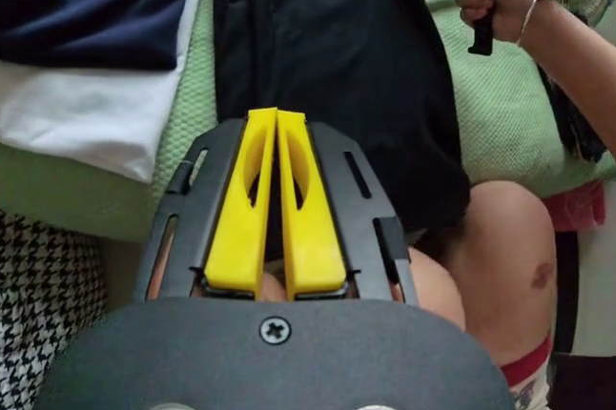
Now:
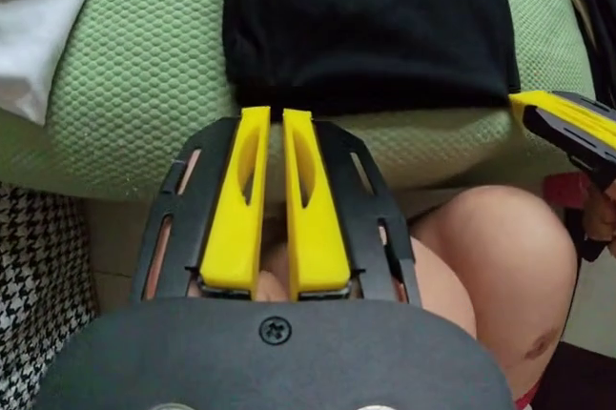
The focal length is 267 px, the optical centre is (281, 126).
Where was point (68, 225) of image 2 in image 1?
[93, 276]
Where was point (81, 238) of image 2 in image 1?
[103, 289]
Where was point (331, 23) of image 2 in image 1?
[358, 110]
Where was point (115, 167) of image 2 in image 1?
hidden
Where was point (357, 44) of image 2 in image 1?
[375, 123]
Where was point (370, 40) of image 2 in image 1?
[383, 120]
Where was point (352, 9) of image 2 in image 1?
[370, 98]
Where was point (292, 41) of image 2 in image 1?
[334, 123]
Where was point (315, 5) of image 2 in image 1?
[347, 97]
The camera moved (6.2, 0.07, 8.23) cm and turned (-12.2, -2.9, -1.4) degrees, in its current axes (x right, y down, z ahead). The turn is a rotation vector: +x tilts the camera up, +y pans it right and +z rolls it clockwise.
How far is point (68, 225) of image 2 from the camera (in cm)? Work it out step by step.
Match in image 1: (93, 276)
Lens distortion: too large to triangulate
Depth ≈ 43.6 cm
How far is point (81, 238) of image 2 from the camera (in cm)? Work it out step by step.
Match in image 1: (103, 289)
Lens distortion: too large to triangulate
Depth ≈ 48.6 cm
